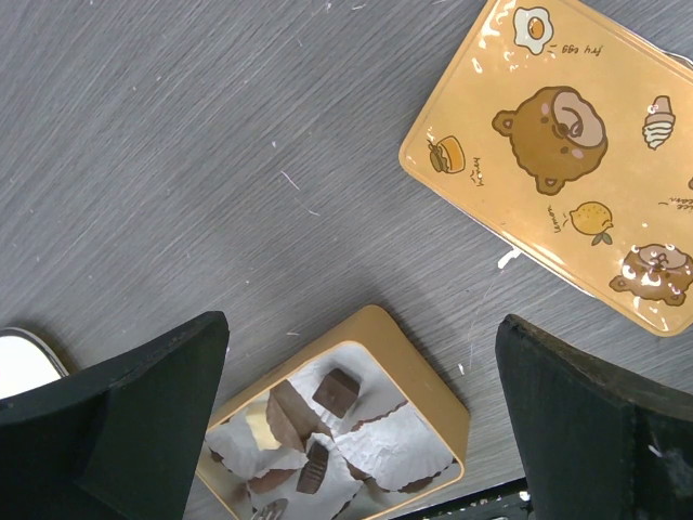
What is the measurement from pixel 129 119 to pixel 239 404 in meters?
0.215

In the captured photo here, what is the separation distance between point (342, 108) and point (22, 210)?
0.293 m

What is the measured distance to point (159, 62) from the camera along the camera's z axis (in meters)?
0.313

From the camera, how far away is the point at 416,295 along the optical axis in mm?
309

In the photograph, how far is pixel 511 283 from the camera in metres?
0.286

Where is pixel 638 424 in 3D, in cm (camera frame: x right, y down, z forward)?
(4.5, 2.5, 6.9)

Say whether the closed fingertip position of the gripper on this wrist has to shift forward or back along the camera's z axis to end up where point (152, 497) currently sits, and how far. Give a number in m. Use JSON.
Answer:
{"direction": "back", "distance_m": 0.048}

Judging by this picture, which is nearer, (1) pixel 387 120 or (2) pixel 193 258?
(1) pixel 387 120

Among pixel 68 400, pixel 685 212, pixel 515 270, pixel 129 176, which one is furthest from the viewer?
pixel 129 176

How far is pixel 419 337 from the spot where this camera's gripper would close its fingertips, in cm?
17.9

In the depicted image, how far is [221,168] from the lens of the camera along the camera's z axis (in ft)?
1.063

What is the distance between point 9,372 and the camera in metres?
0.467

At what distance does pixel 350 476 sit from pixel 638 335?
0.744ft

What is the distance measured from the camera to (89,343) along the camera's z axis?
424 mm

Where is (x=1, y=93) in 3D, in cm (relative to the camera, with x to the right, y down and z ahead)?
(-25.9, -12.5, 36.3)

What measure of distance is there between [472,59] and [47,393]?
0.235 metres

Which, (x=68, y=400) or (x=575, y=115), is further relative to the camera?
(x=575, y=115)

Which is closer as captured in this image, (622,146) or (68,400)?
(68,400)

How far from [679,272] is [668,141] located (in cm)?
7.0

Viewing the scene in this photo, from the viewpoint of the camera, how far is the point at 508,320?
0.138 metres

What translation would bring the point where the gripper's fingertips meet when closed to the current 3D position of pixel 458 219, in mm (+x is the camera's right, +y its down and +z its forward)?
(65, -45, 135)

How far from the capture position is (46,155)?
0.369 meters

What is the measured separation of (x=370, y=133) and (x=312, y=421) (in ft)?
0.733

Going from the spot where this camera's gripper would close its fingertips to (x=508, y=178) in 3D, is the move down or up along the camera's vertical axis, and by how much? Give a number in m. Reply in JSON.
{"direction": "up", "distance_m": 0.065}

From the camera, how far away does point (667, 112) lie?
0.220 m

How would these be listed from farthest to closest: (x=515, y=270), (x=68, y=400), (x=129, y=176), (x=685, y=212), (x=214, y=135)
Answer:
(x=129, y=176) > (x=214, y=135) > (x=515, y=270) > (x=685, y=212) > (x=68, y=400)

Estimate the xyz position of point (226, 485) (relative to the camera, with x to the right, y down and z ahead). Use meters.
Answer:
(-0.095, 0.181, 0.376)
